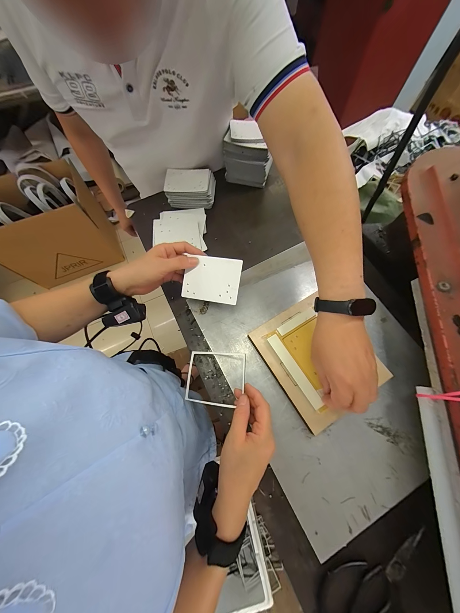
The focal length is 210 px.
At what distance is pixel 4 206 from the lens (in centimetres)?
115.8

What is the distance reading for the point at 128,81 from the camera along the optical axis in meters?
0.392

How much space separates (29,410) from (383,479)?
17.21 inches

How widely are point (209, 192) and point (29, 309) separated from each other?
408 millimetres

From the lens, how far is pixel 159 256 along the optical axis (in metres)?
0.352

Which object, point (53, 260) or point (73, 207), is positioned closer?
point (73, 207)

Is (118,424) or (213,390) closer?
(118,424)

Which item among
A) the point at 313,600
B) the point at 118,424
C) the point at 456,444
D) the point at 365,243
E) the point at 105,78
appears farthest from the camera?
the point at 365,243

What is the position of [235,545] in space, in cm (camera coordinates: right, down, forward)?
(0.6, 27.1, 24.3)

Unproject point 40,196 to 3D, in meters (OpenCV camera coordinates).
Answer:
(-0.999, -0.579, 1.130)

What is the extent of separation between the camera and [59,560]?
0.143 meters

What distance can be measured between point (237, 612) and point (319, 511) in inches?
36.78

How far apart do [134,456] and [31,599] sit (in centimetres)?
9.9

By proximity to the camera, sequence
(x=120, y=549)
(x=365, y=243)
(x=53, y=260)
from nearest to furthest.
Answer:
(x=120, y=549), (x=365, y=243), (x=53, y=260)

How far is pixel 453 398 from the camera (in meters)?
0.264

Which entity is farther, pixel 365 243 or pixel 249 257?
pixel 365 243

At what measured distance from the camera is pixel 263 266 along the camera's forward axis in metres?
0.438

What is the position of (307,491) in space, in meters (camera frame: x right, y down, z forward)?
(0.111, 0.263, 0.304)

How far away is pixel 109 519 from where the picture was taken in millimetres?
174

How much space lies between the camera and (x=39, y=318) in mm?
324

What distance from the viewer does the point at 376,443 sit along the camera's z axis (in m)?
0.324

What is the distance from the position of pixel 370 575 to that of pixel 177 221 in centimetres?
68.2

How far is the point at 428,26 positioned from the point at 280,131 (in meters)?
1.958
